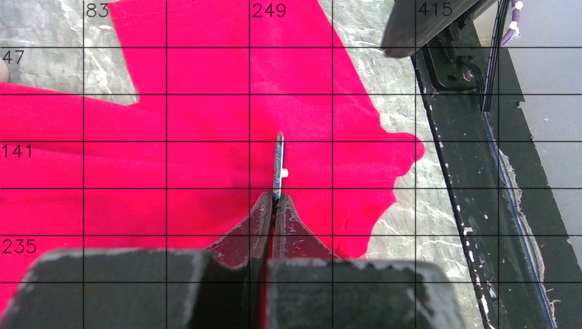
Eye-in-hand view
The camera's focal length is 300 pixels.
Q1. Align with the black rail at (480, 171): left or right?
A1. right

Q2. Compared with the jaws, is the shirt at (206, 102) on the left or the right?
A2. left

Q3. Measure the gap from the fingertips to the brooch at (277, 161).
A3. roughly 2.0 centimeters

